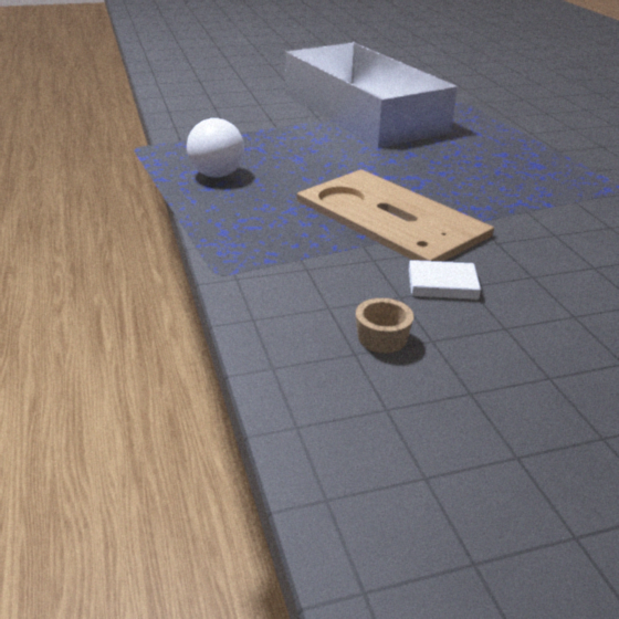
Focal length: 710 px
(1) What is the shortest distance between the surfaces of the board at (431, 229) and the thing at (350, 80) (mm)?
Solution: ~82 mm
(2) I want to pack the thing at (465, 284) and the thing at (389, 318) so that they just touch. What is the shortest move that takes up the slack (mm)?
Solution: ~42 mm
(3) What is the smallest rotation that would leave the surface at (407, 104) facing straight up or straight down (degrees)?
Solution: ~90°
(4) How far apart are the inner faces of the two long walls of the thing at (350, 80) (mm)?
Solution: ~101 mm
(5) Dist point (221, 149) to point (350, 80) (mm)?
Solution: ~370 mm
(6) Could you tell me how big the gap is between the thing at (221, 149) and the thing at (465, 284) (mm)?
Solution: ~224 mm
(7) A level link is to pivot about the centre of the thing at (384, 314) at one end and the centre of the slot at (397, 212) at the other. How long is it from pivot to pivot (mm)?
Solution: ~183 mm
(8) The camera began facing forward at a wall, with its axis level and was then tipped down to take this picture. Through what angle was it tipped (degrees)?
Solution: ~34°
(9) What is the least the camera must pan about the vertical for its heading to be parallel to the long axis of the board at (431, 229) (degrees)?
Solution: ~43°
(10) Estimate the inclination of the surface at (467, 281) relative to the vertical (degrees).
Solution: ~90°
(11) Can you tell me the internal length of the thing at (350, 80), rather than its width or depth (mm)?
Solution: ~209 mm
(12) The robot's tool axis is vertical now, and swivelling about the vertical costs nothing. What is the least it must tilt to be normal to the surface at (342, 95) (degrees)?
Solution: ~90°
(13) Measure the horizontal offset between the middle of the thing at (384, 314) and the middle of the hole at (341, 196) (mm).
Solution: ~213 mm
